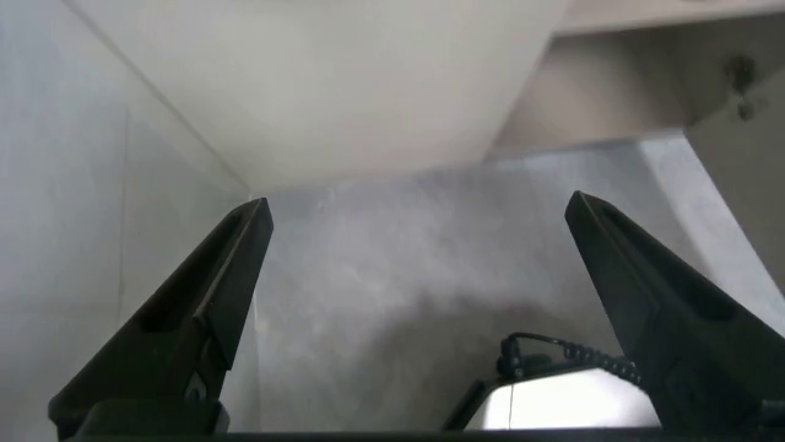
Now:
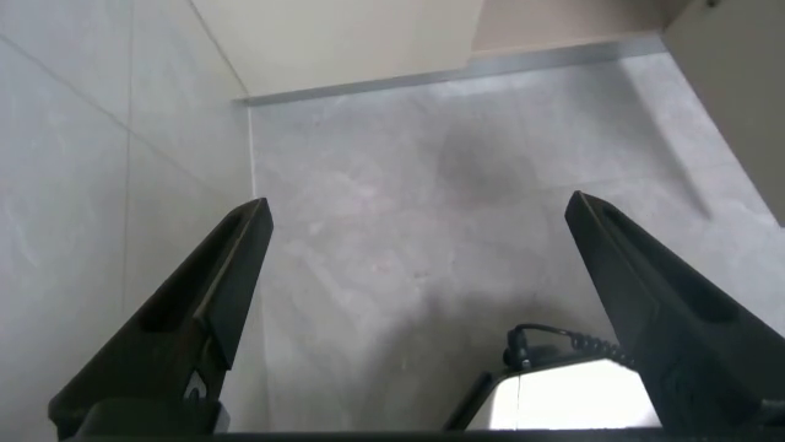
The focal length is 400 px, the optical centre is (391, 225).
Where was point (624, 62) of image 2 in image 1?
[643, 145]
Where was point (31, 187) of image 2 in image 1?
out of view
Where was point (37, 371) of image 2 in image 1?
out of view
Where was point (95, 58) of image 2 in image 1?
[77, 246]
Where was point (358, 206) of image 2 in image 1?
[363, 302]
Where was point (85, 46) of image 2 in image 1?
[66, 238]
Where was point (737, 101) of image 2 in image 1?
[769, 217]
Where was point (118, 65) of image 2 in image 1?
[105, 237]
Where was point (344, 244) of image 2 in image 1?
[347, 345]
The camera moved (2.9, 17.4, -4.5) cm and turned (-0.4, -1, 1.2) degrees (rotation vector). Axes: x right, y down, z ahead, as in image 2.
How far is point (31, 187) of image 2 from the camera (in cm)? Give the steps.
Match in image 1: out of view, so can't triangulate
Estimated depth ≈ 28.7 cm
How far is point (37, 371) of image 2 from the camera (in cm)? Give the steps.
Match in image 1: out of view, so can't triangulate
Estimated depth ≈ 27.2 cm
